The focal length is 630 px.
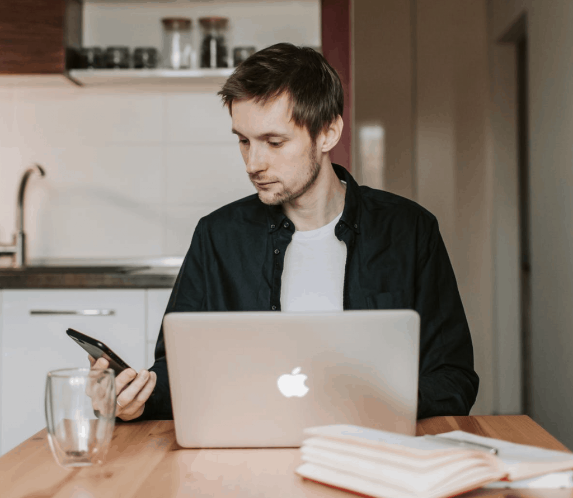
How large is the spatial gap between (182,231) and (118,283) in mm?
685

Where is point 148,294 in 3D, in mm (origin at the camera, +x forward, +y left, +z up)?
(2268, 499, -165)

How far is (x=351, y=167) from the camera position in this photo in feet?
8.82

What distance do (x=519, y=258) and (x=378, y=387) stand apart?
2.85m

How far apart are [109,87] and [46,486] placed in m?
2.40

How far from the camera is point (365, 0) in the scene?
141 inches

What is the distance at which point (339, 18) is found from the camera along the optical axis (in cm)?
274

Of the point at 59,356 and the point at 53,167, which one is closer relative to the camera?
the point at 59,356

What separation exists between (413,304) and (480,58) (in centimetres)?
246

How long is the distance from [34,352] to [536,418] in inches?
78.4

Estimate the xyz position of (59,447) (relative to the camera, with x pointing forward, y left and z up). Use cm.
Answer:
(79, 28, -25)

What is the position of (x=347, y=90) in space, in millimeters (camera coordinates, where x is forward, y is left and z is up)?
(2721, -265, 687)

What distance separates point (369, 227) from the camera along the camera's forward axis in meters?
1.59

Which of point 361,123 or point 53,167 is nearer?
point 53,167

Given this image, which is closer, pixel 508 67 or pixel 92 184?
pixel 92 184

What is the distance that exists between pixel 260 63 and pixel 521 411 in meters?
2.69

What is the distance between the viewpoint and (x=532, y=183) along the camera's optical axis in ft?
8.46

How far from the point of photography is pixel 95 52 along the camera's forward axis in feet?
9.00

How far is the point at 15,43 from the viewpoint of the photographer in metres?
2.63

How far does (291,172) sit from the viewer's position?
1474 millimetres

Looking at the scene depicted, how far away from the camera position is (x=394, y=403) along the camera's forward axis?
0.85 metres

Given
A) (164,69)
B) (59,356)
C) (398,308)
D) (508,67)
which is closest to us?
(398,308)

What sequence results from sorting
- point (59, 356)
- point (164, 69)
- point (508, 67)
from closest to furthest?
point (59, 356) < point (164, 69) < point (508, 67)
